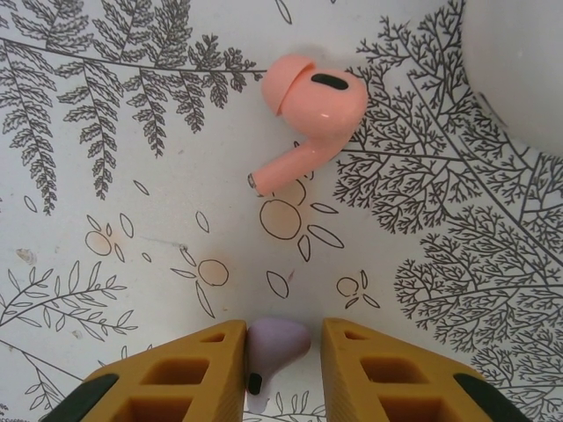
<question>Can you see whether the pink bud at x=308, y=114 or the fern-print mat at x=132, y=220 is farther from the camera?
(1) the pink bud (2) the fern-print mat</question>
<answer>(2)</answer>
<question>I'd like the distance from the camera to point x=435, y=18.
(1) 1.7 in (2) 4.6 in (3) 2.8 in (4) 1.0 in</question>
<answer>(3)</answer>
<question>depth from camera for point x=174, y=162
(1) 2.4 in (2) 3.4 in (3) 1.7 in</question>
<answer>(2)</answer>
